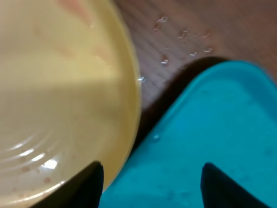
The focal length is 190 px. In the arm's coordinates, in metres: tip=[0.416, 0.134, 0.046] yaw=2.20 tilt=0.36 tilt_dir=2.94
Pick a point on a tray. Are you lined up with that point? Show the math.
Tray: pixel (238, 133)
Spot straight below the gripper: (137, 142)
Gap right in the image ~ 0.099 m
Gap up in the image ~ -0.009 m, after correcting for the viewing angle (in raw pixels, the point is above the landing spot)
Image right, in the arm's axes = (cos(yaw), sin(yaw)) = (cos(2.20), sin(2.20)) = (-0.589, 0.808)
Image up, in the arm's axes = (-sin(yaw), cos(yaw)) = (-0.808, -0.589)
Move = gap right * image right + gap up * image up = 0.099 * (-0.589, 0.808) + (-0.009) * (-0.808, -0.589) = (-0.051, 0.085) m
Goal = tip + move = (0.416, 0.134) + (-0.051, 0.085) = (0.365, 0.219) m
Length of the move = sqrt((-0.051)**2 + 0.085**2) = 0.099 m
Lined up (within 0.02 m)? 0.099 >= 0.02, so no
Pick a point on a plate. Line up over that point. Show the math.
Plate: pixel (36, 86)
Spot straight below the gripper: (137, 142)
Gap right in the image ~ -0.063 m
Gap up in the image ~ 0.037 m
Image right, in the arm's axes = (cos(yaw), sin(yaw)) = (cos(2.20), sin(2.20)) = (-0.589, 0.808)
Image up, in the arm's axes = (-sin(yaw), cos(yaw)) = (-0.808, -0.589)
Move = gap right * image right + gap up * image up = -0.063 * (-0.589, 0.808) + 0.037 * (-0.808, -0.589) = (0.007, -0.073) m
Goal = tip + move = (0.416, 0.134) + (0.007, -0.073) = (0.423, 0.061) m
Length of the move = sqrt(0.007**2 + (-0.073)**2) = 0.073 m
Lined up already (within 0.02 m)? 0.073 >= 0.02, so no
